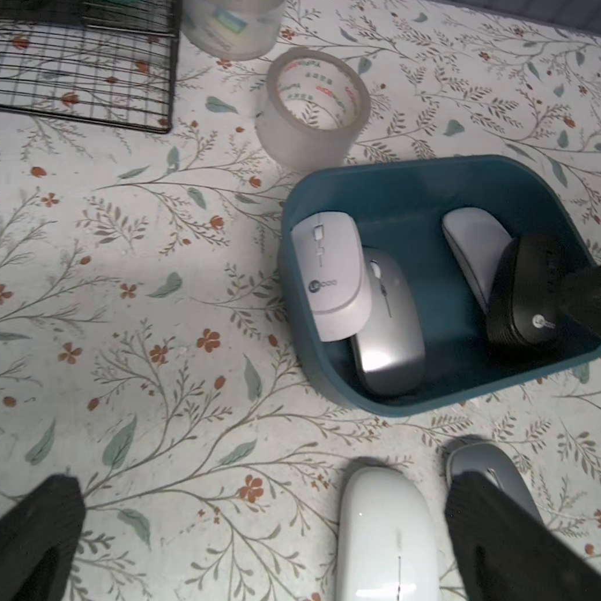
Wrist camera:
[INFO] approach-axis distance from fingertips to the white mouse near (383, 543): 7 centimetres
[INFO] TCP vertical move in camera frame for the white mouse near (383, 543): down
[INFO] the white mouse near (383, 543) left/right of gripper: right
